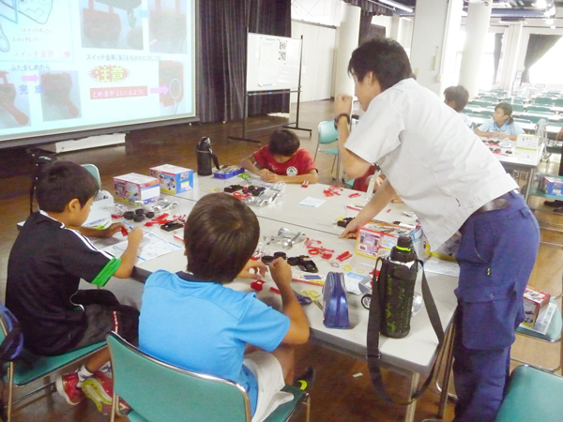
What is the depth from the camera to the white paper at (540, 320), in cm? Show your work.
Edges: (521, 327), (555, 302)
Physical size parallel to the image plane: about 16.2 cm
Apparent size = sqrt((555 - 521)^2 + (327 - 302)^2) = 42 px
Focal length: about 450 px
Distance from the camera = focal length * physical size / apparent size = 450 * 16.2 / 42 = 173.6 cm
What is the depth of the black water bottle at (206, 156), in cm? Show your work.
Edges: (206, 136), (208, 175)
Physical size parallel to the image plane: about 23.2 cm
Apparent size = sqrt((208 - 206)^2 + (175 - 136)^2) = 39 px
Distance from the camera = focal length * physical size / apparent size = 450 * 23.2 / 39 = 267.7 cm
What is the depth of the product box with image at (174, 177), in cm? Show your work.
Edges: (150, 174), (193, 174)
Physical size parallel to the image plane: about 22.6 cm
Apparent size = 193 - 150 = 43 px
Distance from the camera = focal length * physical size / apparent size = 450 * 22.6 / 43 = 236.5 cm
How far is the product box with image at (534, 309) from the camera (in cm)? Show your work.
Edges: (530, 287), (530, 327)
Physical size parallel to the image plane: about 14.8 cm
Apparent size = 327 - 287 = 40 px
Distance from the camera = focal length * physical size / apparent size = 450 * 14.8 / 40 = 166.5 cm
